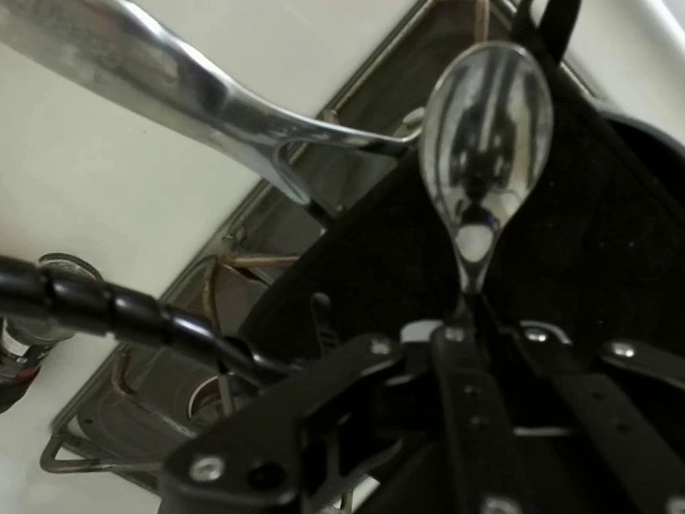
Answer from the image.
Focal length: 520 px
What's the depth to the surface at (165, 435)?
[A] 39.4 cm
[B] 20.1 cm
A
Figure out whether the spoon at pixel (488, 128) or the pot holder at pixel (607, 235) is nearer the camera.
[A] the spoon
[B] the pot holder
A
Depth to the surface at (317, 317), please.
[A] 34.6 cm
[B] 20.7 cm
B
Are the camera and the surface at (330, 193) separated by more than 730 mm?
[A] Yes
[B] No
B
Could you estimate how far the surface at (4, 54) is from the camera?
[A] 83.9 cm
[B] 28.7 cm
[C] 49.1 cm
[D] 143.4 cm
B
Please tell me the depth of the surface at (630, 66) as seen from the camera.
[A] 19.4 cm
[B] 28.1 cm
B
